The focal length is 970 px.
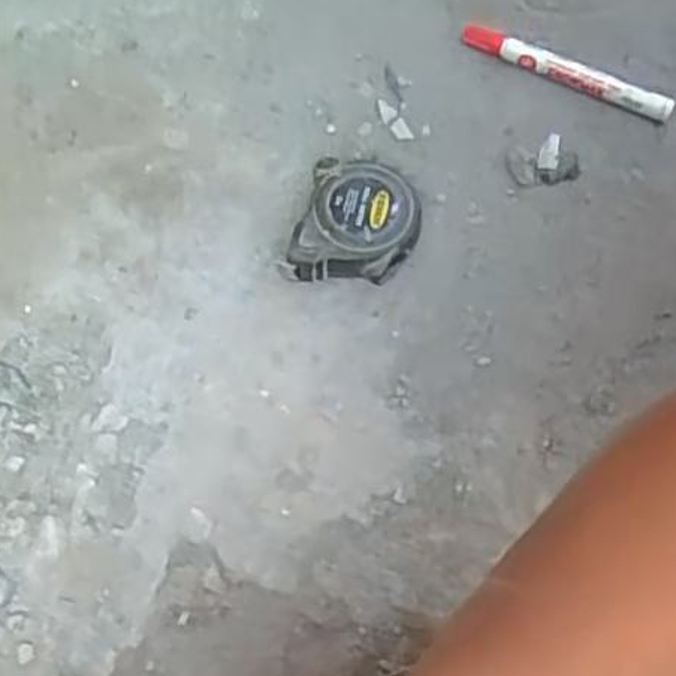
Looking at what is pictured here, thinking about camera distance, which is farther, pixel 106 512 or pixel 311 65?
pixel 311 65

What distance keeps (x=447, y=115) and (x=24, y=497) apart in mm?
358

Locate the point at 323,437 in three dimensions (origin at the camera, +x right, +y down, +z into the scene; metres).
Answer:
(-0.008, 0.059, 0.571)

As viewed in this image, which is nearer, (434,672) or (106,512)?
(434,672)

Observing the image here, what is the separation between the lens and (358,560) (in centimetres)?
55.7

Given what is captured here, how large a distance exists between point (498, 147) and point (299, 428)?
9.08 inches

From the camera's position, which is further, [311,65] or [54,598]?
[311,65]

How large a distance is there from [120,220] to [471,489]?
0.281 m

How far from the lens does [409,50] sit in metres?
0.661

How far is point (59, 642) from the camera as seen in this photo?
1.789 ft

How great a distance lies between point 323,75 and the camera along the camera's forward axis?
0.655 meters

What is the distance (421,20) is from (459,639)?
47.5cm

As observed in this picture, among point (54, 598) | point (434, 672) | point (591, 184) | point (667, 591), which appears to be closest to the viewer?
point (667, 591)

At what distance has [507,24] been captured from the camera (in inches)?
25.94

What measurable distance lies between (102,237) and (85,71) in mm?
120

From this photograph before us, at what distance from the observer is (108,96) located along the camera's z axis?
650 mm

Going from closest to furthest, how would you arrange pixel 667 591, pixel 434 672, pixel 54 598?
1. pixel 667 591
2. pixel 434 672
3. pixel 54 598

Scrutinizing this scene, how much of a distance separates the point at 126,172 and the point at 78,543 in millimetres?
238

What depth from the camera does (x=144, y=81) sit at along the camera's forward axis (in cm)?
65.4

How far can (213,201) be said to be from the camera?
0.625m

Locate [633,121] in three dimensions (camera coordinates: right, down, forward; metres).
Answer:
(0.196, -0.144, 0.630)

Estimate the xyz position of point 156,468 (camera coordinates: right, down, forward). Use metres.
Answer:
(-0.104, 0.075, 0.563)

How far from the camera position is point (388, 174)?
59.2 cm
